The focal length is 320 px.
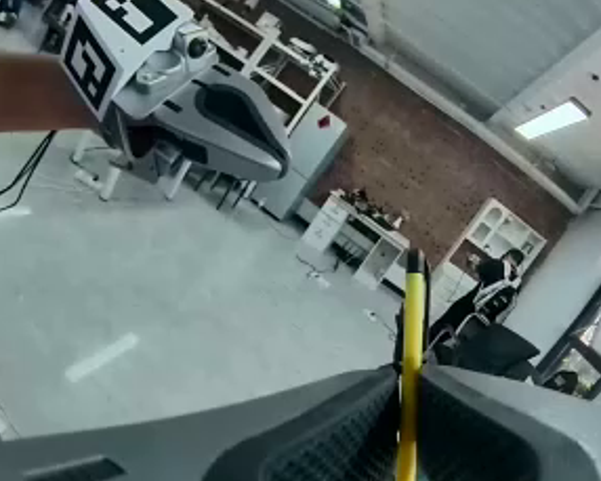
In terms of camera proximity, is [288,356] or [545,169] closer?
[288,356]

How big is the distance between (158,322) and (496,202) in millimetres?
4819

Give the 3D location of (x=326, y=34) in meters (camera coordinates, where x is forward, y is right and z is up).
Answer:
(5.071, 0.282, 3.654)

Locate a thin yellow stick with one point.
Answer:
[408, 343]

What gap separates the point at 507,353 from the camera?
219.4 centimetres

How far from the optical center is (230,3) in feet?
16.554

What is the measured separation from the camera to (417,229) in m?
5.102

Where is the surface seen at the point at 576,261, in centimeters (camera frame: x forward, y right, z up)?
(358.4, 404.0, -43.0)

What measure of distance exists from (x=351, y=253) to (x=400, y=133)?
219.2 cm

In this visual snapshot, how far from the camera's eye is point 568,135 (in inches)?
118.87

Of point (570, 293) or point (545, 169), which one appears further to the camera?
point (545, 169)

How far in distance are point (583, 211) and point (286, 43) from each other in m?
5.986

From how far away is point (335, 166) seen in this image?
5361mm

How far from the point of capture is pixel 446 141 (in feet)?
15.513

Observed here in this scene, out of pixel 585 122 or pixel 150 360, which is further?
pixel 585 122

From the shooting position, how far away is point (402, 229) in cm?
517.8

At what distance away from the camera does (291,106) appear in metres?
5.058

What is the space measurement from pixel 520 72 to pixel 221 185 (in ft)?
14.249
